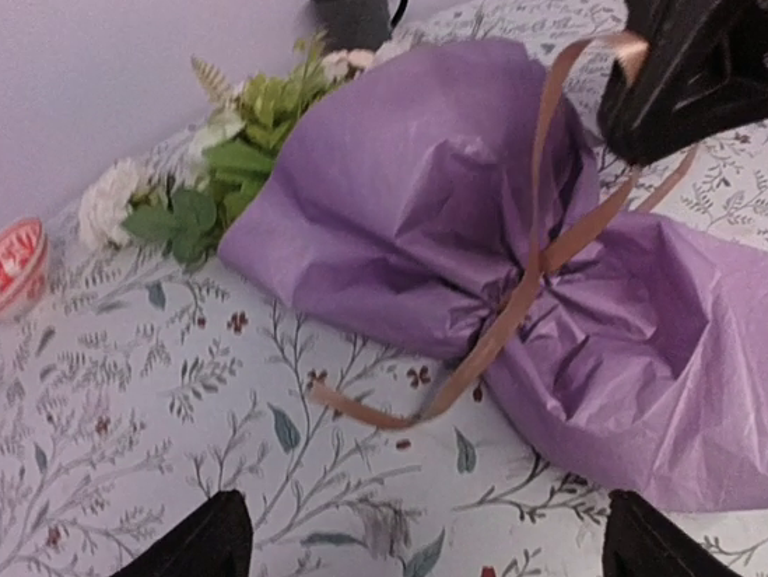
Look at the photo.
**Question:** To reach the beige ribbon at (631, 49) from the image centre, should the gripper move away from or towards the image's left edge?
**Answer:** away from

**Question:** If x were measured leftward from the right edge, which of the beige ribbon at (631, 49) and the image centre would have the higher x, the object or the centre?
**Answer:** the centre

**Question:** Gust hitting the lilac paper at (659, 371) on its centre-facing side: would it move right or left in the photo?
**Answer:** right

